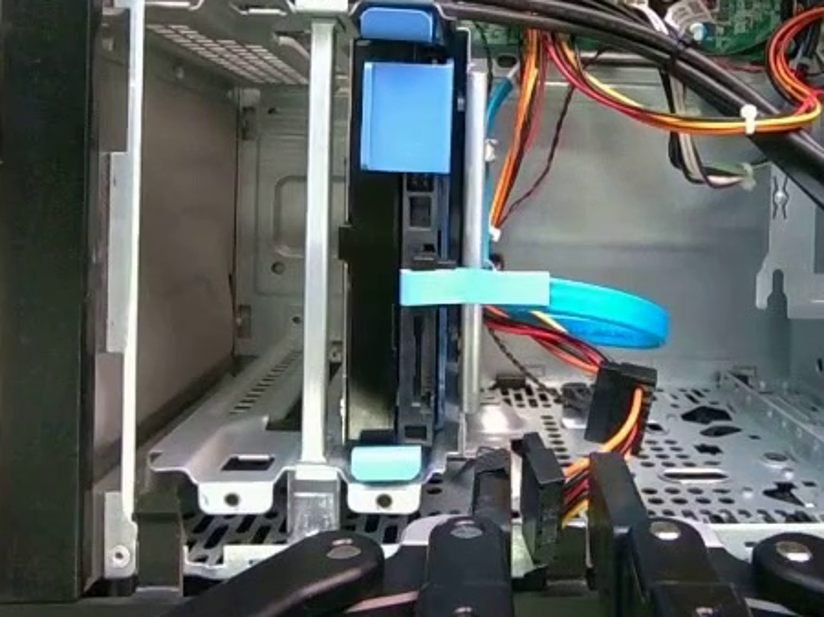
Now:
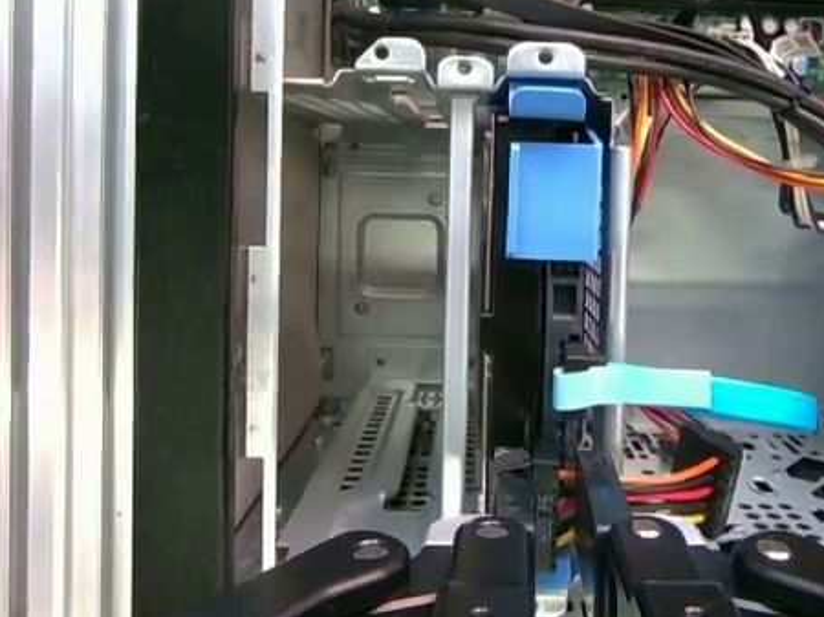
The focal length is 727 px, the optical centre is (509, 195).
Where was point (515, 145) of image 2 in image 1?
[368, 64]
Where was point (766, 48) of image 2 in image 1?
[660, 13]
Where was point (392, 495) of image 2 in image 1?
[277, 419]
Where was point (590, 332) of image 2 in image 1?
[443, 240]
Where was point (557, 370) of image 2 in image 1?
[405, 271]
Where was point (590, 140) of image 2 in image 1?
[445, 62]
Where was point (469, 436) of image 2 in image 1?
[329, 347]
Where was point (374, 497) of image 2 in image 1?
[258, 420]
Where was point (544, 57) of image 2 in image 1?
out of view
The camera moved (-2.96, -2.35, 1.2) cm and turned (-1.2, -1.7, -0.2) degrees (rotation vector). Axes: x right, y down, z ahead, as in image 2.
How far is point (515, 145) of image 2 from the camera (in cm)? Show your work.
Same point in image 1: (368, 64)
Lens distortion: small
With the camera's turn undone = (368, 64) rotated by (1.2, 1.7, 0.2) degrees = (390, 48)
Shift in x = 390 - 515 = -125 px
Pixels from centre = 390 - 509 = -119 px
Depth = (focal length × move right - pixels from centre × move ahead) / shift = (727 × (-2.96) - (-119) × 1.2) / (-125) = (-2151.92 - (-142.8)) / (-125) = -2009.12 / (-125) = 16.1 cm
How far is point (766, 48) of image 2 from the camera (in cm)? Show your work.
Same point in image 1: (660, 13)
Lens distortion: small
With the camera's turn undone = (660, 13) rotated by (1.2, 1.7, 0.2) degrees = (684, -4)
Shift in x = 684 - 766 = -82 px
Pixels from centre = 684 - 509 = 175 px
Depth = (focal length × move right - pixels from centre × move ahead) / shift = (727 × (-2.96) - 175 × 1.2) / (-82) = (-2151.92 - 210) / (-82) = -2361.92 / (-82) = 28.8 cm
